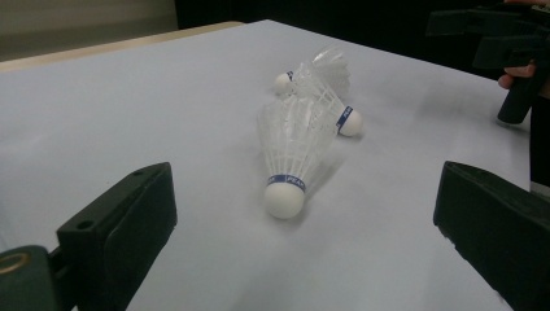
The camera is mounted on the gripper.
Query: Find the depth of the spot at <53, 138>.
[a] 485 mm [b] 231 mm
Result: [b] 231 mm
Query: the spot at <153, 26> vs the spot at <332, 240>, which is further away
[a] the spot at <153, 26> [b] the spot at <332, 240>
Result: [a] the spot at <153, 26>
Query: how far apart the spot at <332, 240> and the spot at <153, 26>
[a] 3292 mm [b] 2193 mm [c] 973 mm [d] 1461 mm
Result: [d] 1461 mm
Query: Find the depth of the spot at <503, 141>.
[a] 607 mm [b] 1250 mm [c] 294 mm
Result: [c] 294 mm
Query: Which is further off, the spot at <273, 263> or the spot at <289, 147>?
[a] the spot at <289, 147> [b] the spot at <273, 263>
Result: [a] the spot at <289, 147>
